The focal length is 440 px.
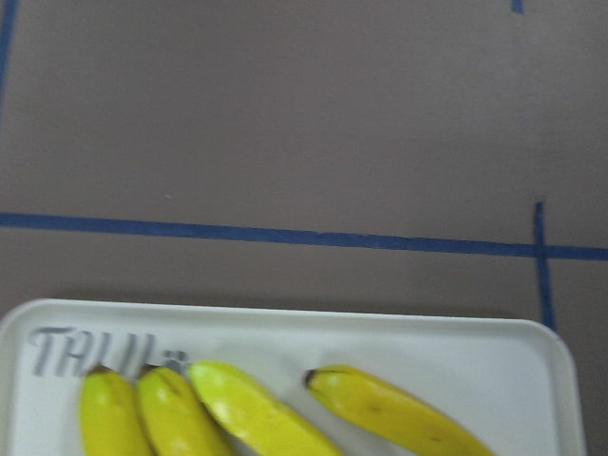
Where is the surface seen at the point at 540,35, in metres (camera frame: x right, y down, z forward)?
(0.197, -0.163, 0.368)

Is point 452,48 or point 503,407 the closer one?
point 503,407

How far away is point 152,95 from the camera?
1.084 feet

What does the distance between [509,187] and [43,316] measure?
1.126ft

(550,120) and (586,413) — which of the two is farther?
(550,120)

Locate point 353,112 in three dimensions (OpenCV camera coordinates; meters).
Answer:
(0.038, -0.091, 0.341)

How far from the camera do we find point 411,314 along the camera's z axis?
0.313 m

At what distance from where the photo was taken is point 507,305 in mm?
320

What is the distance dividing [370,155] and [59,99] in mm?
234

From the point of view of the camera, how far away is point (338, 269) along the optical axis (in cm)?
31.6

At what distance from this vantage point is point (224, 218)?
31.6 cm

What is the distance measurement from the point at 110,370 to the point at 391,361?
182 mm

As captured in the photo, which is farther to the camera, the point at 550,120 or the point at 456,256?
the point at 550,120

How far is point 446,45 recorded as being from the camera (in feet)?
1.178

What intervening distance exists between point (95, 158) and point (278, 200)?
0.443ft

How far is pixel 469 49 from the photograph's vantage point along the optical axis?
1.181ft

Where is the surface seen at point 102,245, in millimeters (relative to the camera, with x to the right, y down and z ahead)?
(-140, 10, 306)

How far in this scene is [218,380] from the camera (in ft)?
0.871

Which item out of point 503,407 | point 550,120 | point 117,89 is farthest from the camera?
point 550,120

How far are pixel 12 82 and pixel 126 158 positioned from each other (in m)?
0.104

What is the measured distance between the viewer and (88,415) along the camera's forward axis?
0.256 metres

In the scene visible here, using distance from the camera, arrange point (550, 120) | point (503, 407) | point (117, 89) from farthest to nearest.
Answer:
point (550, 120), point (117, 89), point (503, 407)

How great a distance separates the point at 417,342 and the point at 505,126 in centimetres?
18.3
